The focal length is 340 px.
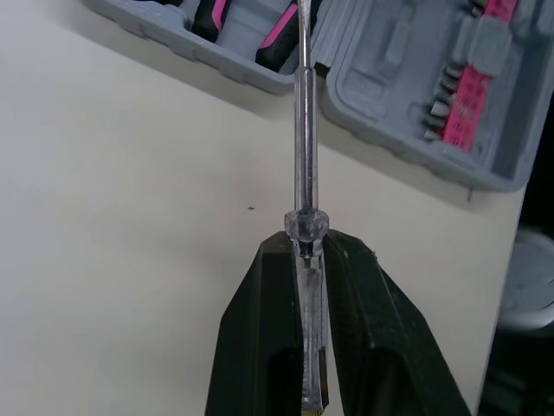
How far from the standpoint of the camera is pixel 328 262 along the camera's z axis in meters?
0.089

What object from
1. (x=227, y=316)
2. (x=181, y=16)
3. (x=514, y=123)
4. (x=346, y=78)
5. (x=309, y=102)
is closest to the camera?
(x=227, y=316)

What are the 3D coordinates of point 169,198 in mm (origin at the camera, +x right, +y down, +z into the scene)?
(-51, -4, 157)

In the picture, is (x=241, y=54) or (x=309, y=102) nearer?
(x=309, y=102)

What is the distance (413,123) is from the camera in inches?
7.12

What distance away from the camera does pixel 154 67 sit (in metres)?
0.158

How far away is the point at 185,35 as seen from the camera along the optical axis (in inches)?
5.70

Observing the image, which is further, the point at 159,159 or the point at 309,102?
the point at 159,159

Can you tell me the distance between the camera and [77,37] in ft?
0.495

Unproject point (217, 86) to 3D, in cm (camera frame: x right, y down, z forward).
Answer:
(-3.0, -5.9, 16.4)

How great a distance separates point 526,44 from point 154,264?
24.0 centimetres

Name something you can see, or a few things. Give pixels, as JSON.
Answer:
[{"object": "clear plastic handle", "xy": [305, 130]}]

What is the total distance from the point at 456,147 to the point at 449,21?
78 millimetres

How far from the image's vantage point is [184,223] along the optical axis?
15.8 cm

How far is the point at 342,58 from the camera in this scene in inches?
6.32

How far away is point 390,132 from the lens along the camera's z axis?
163mm

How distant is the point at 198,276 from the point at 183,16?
116 mm

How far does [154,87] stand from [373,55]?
111mm
